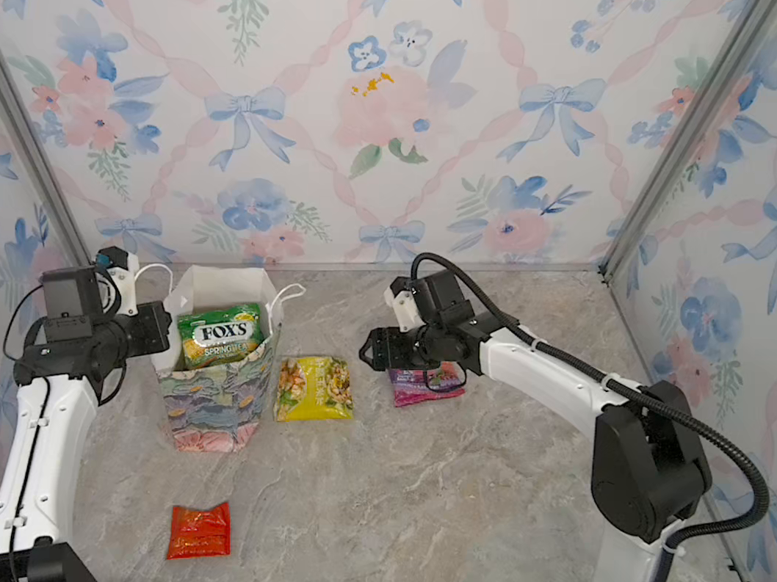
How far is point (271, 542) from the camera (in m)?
0.859
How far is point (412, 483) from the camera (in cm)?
92.0
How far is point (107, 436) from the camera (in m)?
0.967
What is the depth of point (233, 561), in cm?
84.1
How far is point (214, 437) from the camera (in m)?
0.943
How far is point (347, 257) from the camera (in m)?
1.256
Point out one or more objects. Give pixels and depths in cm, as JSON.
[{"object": "small red snack packet", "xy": [193, 533], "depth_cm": 84.7}]
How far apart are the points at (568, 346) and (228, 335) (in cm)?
68.6
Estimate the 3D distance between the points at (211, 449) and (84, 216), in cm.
57.7
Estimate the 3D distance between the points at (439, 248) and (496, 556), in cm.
66.0
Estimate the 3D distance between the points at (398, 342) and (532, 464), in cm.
34.0
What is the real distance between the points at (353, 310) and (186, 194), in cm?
42.0
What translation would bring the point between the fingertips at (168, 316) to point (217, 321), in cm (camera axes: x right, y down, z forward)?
6.5, 0.7, 5.0
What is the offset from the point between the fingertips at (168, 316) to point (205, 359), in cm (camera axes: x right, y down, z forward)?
4.9, 6.5, 2.7
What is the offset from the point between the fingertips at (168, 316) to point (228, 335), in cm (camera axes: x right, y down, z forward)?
8.1, 3.0, 4.8
